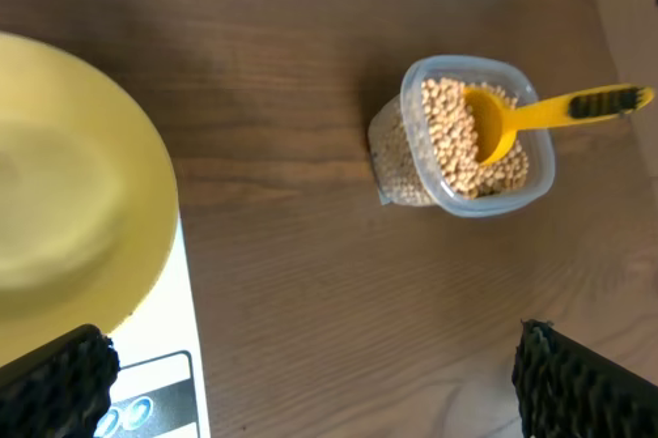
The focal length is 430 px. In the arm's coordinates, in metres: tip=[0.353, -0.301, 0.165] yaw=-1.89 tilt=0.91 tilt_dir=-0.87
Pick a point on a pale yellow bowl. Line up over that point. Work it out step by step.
Pale yellow bowl: pixel (38, 187)
Where the gripper would land: (153, 336)
Gap right in the image ≈ -0.061 m
Gap up in the image ≈ 0.062 m
Image right, in the arm's axes = (cos(yaw), sin(yaw)) = (cos(-1.89), sin(-1.89)) = (-0.314, -0.949)
Image up, in the arm's axes = (-sin(yaw), cos(yaw)) = (0.949, -0.314)
Move = gap right · image right + gap up · image up = -0.061 · (-0.314, -0.949) + 0.062 · (0.949, -0.314) = (0.078, 0.038) m
New position = tip + move = (0.353, -0.301) + (0.078, 0.038) = (0.431, -0.263) m
Length of the move = √(0.078² + 0.038²) = 0.087 m
Lined up before moving (within 0.02 m)? 0.087 ≥ 0.02, so no
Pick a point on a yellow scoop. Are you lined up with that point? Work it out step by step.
Yellow scoop: pixel (585, 106)
Where the gripper would land: (153, 336)
Gap right in the image ≈ 0.231 m
Gap up in the image ≈ 0.147 m
Image right, in the arm's axes = (cos(yaw), sin(yaw)) = (cos(-1.89), sin(-1.89)) = (-0.314, -0.949)
Image up, in the arm's axes = (-sin(yaw), cos(yaw)) = (0.949, -0.314)
Move = gap right · image right + gap up · image up = 0.231 · (-0.314, -0.949) + 0.147 · (0.949, -0.314) = (0.067, -0.265) m
New position = tip + move = (0.353, -0.301) + (0.067, -0.265) = (0.420, -0.566) m
Length of the move = √(0.067² + (-0.265)²) = 0.273 m
Lined up (within 0.02 m)? 0.273 ≥ 0.02, so no
